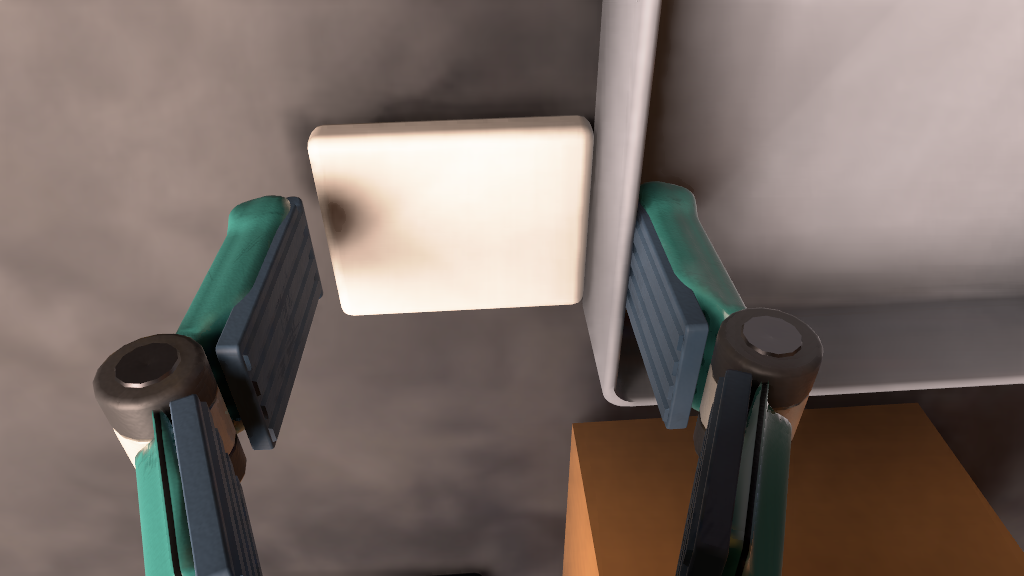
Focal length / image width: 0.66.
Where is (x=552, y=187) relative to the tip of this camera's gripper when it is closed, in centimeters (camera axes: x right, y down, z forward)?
(1.8, -1.8, 1.3)

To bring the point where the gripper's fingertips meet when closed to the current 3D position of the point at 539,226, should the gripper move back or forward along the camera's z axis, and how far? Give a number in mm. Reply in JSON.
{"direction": "forward", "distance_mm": 19}

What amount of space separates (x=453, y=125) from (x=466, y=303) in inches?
1.76

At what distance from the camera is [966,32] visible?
140mm

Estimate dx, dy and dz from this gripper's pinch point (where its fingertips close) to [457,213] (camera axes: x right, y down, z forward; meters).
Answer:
(-0.003, -0.013, 0.015)

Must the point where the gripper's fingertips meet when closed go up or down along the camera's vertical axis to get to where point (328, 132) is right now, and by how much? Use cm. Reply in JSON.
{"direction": "up", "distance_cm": 2.8}

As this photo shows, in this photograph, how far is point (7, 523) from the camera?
0.738 ft

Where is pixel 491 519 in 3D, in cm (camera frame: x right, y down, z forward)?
(-0.7, 8.1, 24.2)

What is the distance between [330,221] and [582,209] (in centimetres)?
5.6

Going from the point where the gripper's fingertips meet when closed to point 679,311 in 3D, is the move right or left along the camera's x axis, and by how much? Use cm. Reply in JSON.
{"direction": "right", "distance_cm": 3.5}

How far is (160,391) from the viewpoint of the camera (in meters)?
0.093

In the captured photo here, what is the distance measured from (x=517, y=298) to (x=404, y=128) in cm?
4.9

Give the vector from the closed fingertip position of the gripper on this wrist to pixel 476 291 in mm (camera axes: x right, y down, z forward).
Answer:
(0, 5, 29)

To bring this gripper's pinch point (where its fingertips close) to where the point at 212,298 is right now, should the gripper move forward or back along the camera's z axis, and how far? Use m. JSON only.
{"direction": "back", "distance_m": 0.026}

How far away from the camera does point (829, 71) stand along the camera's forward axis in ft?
0.470

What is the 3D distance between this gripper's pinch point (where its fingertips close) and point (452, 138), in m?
0.028

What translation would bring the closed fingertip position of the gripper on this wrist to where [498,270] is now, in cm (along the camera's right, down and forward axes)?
(0.6, 0.0, 2.6)

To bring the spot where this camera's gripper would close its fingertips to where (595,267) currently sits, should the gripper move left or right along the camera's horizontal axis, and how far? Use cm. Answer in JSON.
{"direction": "right", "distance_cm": 2.8}

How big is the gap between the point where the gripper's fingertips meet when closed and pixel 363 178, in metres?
0.031

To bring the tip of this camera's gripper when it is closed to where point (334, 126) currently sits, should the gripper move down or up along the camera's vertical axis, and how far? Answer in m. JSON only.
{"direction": "up", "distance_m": 0.030}
